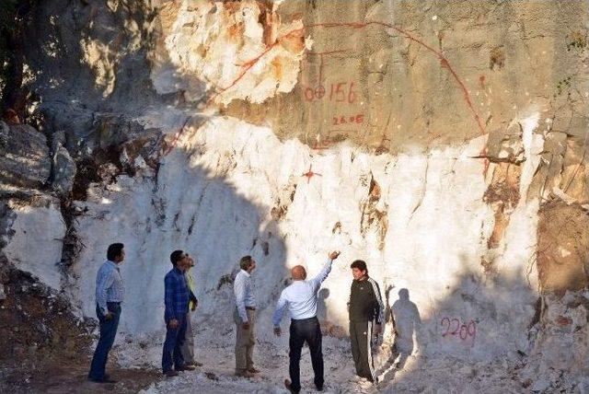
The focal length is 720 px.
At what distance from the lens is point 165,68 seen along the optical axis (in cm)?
1409

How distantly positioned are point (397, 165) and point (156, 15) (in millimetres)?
6267

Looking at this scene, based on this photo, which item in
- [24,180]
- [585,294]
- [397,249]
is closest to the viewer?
[585,294]

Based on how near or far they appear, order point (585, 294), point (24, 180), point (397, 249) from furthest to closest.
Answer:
point (24, 180), point (397, 249), point (585, 294)

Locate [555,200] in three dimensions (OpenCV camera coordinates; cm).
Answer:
(342, 4, 939)

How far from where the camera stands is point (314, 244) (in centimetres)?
1112

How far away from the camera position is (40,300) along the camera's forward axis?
1046 cm

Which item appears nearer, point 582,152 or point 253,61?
point 582,152

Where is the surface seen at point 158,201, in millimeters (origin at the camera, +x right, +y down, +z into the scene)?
(-2383, 73, 12578)

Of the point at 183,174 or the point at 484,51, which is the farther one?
the point at 183,174

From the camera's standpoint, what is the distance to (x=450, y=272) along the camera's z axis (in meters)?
9.84

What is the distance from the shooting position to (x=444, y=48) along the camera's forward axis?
11.0 m

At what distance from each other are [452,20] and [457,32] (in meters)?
0.22

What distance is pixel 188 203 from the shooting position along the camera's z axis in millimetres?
12438

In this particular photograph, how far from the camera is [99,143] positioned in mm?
13438

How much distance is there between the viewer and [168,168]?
506 inches

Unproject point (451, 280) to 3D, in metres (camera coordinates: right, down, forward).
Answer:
(2.15, 1.14, 9.80)

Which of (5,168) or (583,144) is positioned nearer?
(583,144)

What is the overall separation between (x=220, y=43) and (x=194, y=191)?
3.08 meters

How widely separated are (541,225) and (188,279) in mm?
4628

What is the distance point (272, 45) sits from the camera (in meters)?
13.1

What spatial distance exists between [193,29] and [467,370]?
8457 mm

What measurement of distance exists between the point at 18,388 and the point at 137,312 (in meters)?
3.32
